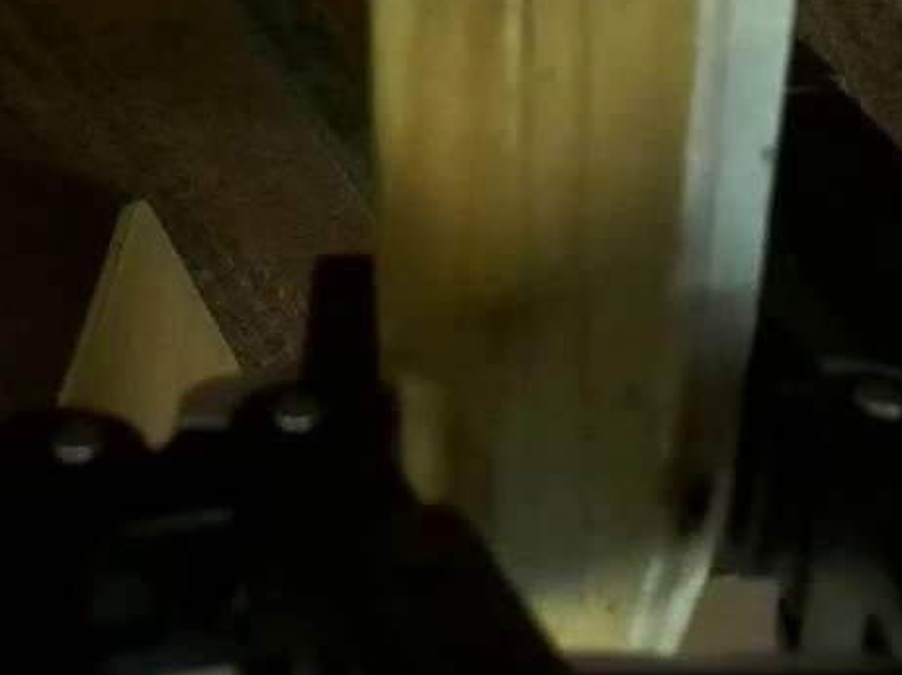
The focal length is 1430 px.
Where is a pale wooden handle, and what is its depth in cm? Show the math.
Position in the image: (580, 59)
Edge pixels: (377, 211), (765, 244)
Apparent span = sqrt((765 - 377)**2 + (244 - 211)**2) = 389 px
Physical span ~ 3.5 cm
Distance from the camera = focal length * physical span / apparent span = 1430 * 3.5 / 389 = 12.9 cm
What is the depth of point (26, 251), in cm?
110.6
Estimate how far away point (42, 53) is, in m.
1.038
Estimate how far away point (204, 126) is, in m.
1.062
